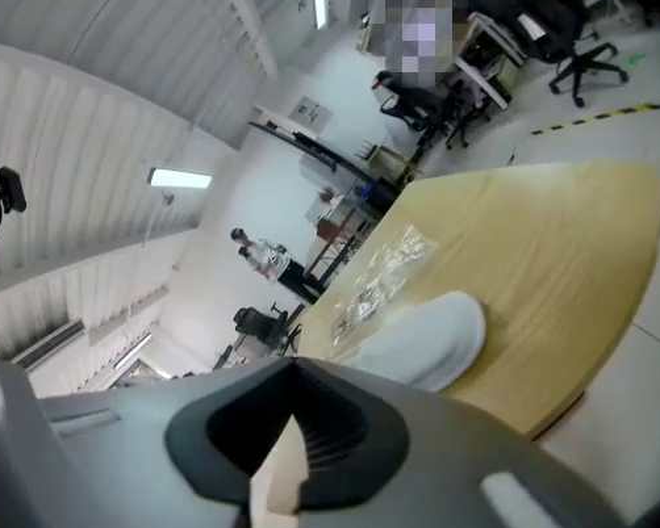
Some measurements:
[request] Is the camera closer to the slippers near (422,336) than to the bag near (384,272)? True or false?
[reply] true
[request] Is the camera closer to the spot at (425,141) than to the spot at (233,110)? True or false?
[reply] false
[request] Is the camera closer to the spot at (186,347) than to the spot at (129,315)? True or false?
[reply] false
